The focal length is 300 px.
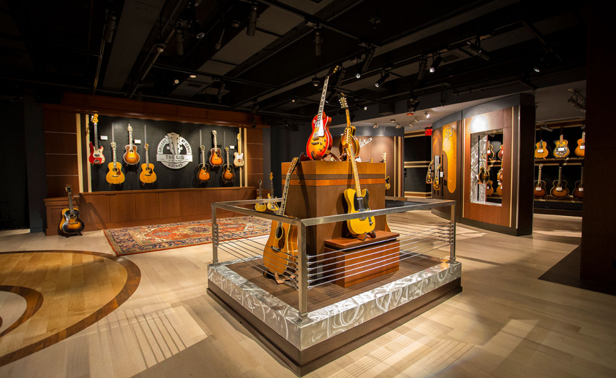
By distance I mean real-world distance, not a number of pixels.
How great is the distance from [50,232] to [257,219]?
4269mm

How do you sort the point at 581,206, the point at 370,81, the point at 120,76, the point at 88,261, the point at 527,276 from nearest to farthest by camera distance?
the point at 527,276
the point at 88,261
the point at 120,76
the point at 370,81
the point at 581,206

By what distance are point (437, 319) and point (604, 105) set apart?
293cm

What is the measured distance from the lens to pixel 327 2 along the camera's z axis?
150 inches

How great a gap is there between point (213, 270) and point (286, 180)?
118 cm

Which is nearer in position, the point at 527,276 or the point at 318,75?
the point at 527,276

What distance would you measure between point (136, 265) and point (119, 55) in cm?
339

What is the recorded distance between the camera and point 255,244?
4.85m

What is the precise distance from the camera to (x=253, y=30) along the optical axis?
348 cm

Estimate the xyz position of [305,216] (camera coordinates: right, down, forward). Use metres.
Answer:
(-0.02, 0.25, 2.59)

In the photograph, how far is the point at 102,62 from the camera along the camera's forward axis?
5645mm

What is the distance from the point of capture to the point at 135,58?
4.90m

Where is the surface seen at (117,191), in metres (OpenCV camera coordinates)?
(-4.33, 0.07, 6.72)

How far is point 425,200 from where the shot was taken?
10.5 ft

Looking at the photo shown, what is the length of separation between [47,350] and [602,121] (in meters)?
5.40

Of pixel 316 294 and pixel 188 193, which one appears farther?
pixel 188 193

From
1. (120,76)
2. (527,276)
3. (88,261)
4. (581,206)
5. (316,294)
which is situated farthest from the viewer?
(581,206)

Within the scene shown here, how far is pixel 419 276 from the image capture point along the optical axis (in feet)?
8.57

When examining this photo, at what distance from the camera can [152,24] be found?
3902 millimetres

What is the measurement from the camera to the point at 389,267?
2.70 meters

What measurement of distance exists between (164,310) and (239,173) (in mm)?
6383

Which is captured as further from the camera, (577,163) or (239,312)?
(577,163)

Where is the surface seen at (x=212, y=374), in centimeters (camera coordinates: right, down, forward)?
(-58, 112, 179)
